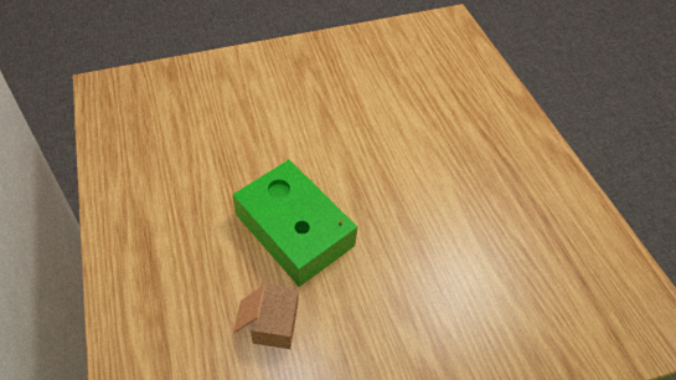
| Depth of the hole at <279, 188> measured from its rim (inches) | 0.6 inches |
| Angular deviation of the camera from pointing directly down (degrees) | 36° |
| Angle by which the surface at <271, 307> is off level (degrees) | 0° |
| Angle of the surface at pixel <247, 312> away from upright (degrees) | 31° |
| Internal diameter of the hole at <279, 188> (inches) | 1.6 inches |
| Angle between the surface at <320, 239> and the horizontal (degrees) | 0° |
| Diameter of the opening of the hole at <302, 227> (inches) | 1.0 inches |
